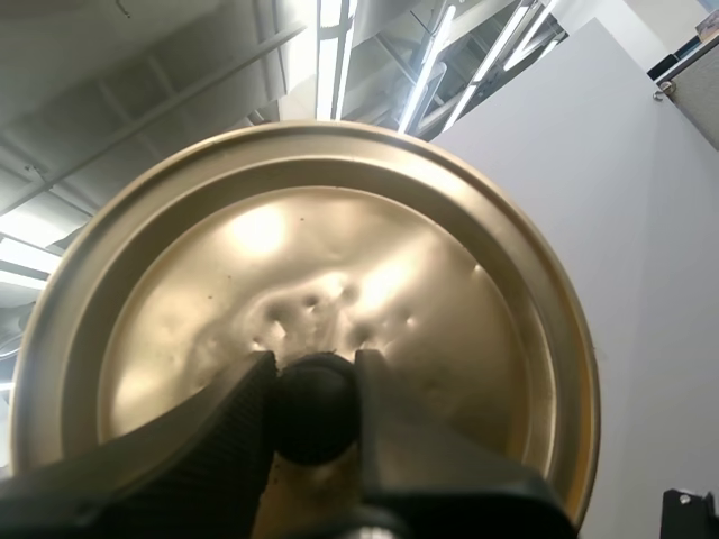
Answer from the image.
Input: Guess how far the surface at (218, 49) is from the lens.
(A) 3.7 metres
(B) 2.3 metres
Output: B
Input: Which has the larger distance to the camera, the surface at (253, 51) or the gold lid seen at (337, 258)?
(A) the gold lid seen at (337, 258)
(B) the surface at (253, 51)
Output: B
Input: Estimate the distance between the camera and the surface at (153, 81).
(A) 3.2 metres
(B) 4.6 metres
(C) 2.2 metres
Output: C
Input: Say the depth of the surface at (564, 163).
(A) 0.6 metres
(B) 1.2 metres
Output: A
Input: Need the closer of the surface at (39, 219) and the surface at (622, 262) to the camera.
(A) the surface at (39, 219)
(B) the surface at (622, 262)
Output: B
